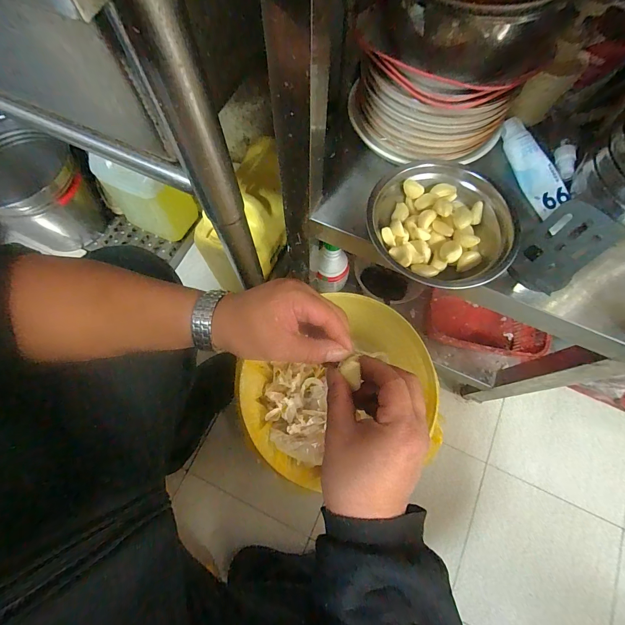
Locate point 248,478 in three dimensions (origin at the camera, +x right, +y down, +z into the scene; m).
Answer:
(-0.144, 0.374, 0.751)

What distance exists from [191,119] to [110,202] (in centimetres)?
82.4

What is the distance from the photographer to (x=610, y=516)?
72.8 cm

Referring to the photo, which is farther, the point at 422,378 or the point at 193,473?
the point at 193,473

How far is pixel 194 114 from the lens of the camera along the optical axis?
0.25 meters

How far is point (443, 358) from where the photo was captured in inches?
26.29

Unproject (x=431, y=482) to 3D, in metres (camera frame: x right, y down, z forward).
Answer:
(0.264, 0.375, 0.738)

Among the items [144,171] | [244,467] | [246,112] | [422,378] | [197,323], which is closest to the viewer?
[197,323]

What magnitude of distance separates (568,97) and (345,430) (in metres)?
0.53

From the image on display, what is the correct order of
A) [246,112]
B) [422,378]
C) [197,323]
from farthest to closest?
[246,112]
[422,378]
[197,323]

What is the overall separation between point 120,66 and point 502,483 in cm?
94.7

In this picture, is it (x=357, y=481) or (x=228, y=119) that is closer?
(x=357, y=481)

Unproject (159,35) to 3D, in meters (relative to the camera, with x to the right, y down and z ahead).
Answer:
(-0.091, -0.164, 0.197)

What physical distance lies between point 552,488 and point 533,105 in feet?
2.53

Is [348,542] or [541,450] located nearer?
[348,542]

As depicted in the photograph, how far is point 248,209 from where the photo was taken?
1.906 feet

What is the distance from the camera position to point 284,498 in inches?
28.72

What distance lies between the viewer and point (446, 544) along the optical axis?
0.67 metres

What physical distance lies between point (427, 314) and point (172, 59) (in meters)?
0.61

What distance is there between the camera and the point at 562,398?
0.81m

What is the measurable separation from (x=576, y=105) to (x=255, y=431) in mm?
636

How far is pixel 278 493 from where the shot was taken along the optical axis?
73.5 cm

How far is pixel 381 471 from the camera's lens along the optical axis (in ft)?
0.77
